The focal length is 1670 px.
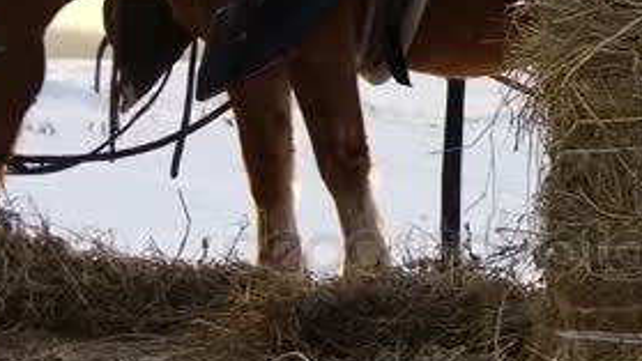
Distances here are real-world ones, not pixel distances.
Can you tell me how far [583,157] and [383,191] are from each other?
780 cm

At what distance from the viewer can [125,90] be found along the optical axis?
17.6 feet

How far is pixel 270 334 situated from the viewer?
13.2 feet

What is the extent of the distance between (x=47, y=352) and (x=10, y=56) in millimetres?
1160

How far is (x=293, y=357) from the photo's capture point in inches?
154

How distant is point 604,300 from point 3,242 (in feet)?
8.06

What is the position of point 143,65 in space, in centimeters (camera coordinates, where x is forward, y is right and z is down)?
(535, -56, -37)

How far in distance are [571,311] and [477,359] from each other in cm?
131

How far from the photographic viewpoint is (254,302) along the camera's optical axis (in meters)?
4.14

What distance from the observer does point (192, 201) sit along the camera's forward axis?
916 centimetres

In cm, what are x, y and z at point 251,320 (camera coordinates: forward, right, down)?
(406, -16, 34)

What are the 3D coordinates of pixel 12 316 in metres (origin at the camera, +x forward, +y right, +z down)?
(4.41, -0.79, 0.35)

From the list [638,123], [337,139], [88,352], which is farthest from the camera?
[337,139]

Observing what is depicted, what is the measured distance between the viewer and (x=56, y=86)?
58.6 ft

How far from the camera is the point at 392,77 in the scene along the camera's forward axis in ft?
16.6

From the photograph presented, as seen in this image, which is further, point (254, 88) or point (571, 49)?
point (254, 88)

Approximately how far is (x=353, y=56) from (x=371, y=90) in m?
15.9

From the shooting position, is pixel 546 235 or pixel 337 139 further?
pixel 337 139

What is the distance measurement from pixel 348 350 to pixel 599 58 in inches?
66.0

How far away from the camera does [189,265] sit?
4.79m

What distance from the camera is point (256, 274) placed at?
4.64 meters

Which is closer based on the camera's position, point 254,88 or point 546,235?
point 546,235

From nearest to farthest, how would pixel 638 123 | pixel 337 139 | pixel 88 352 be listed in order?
pixel 638 123 < pixel 88 352 < pixel 337 139
